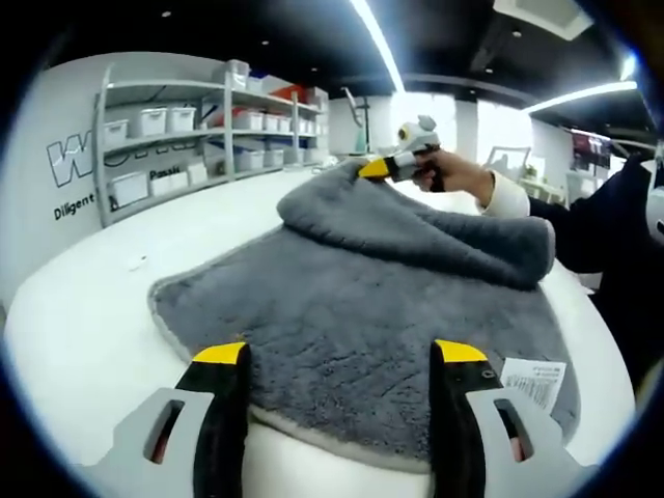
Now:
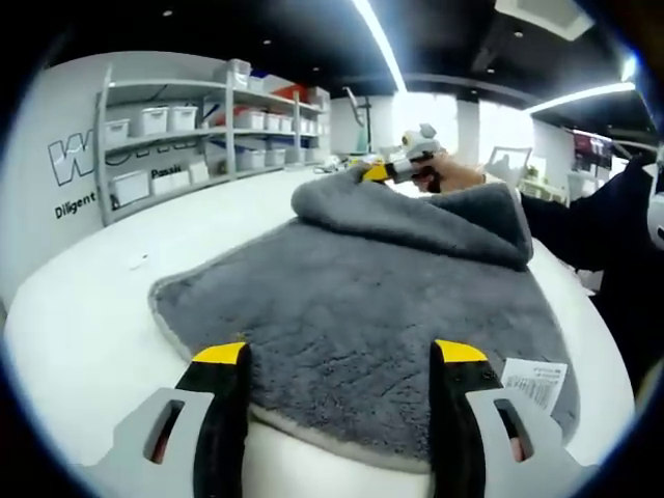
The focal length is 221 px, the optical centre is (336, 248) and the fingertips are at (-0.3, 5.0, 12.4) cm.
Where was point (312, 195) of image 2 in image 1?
[306, 198]
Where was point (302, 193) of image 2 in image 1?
[294, 196]
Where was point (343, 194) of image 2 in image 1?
[338, 195]
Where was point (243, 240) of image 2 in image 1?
[242, 240]
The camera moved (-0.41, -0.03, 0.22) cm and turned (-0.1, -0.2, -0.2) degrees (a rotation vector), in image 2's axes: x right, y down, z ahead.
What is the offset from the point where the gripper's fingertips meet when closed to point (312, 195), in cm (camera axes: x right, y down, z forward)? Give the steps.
Same point in image 1: (306, 198)
Lens distortion: small
With the camera's turn undone = (306, 198) rotated by (0.1, 0.2, 0.2) degrees = (307, 198)
Parallax in x = 307 - 312 = -5 px, too small to triangulate
Depth ≈ 33.7 cm
Right of the camera = (x - centre x) × depth / focal length = (312 - 336) × 33.7 / 221 = -3.7 cm
Down from the camera = (y - centre y) × depth / focal length = (195 - 248) × 33.7 / 221 = -8.1 cm
From the fingertips = (right, down, depth) - fingertips = (-3.7, -8.1, 33.7) - (-0.3, 5.0, 12.4) = (-3.4, -13.1, 21.3) cm
Is that point where the fingertips would close? no
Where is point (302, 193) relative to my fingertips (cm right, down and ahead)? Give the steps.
Same point in image 1: (294, 196)
Lens distortion: small
With the camera's turn undone = (294, 196) rotated by (0.1, 0.2, 0.2) degrees = (295, 195)
Parallax in x = 295 - 302 = -7 px, too small to triangulate
Depth ≈ 34.2 cm
Right of the camera ≈ -5.4 cm
Down from the camera ≈ -8.7 cm
From the fingertips = (right, down, depth) - fingertips = (-5.4, -8.7, 34.2) - (-0.3, 5.0, 12.4) = (-5.1, -13.7, 21.8) cm
Is that point where the fingertips would close? no
